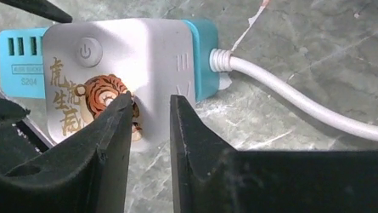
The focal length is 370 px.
Q1. i need the depth for the white tiger-printed plug adapter at (123, 49)
[A] 52 cm
[B] 28 cm
[C] 8 cm
[D] 15 cm
A1. [D] 15 cm

